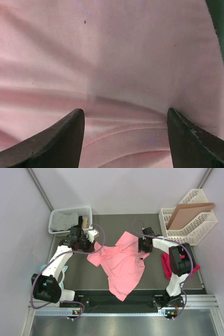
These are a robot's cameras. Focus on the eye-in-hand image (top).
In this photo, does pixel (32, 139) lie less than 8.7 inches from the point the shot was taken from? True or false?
True.
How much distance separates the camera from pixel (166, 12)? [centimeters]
Roughly 12.3 centimeters.
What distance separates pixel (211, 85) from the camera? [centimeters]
Roughly 13.1 centimeters.
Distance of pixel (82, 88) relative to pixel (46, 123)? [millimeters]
Roughly 41 millimeters.
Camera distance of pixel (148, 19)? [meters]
Roughly 0.127 meters.
